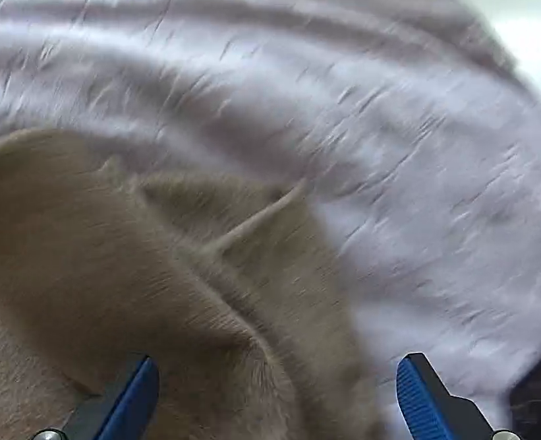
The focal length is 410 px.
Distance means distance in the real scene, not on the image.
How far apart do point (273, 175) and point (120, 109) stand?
109 millimetres

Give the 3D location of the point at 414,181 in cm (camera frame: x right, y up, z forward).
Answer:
(10.8, 3.0, 29.5)

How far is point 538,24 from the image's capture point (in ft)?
2.536

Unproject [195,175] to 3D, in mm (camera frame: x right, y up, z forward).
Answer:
(-45, 27, 244)

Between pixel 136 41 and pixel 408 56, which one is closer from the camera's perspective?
pixel 136 41

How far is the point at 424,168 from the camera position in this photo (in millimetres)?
301

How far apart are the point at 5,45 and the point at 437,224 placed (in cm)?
34.3

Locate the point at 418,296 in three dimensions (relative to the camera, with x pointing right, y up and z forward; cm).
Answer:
(10.4, -5.3, 27.1)

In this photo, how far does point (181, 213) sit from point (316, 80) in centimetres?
15.1

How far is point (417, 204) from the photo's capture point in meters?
0.291

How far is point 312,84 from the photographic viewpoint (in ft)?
0.967

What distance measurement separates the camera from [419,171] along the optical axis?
29.9 cm

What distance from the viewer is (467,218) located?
0.979 ft

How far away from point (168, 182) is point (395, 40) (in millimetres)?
251

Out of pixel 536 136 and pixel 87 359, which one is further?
pixel 536 136

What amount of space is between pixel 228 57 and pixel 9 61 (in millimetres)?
159

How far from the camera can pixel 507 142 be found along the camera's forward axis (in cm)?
33.9

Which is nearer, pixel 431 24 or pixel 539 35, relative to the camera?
pixel 431 24

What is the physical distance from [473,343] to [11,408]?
0.963ft

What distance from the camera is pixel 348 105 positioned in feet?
0.979

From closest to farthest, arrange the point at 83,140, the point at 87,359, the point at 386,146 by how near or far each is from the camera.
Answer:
the point at 87,359
the point at 83,140
the point at 386,146

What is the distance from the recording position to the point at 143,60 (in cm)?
24.9

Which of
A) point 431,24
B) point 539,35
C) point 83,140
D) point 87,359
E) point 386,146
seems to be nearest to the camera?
point 87,359
